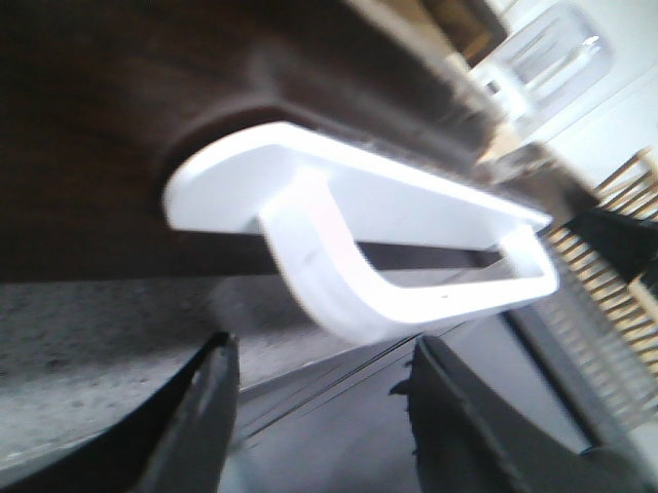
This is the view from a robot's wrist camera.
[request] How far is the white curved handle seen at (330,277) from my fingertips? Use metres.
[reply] 0.033 m
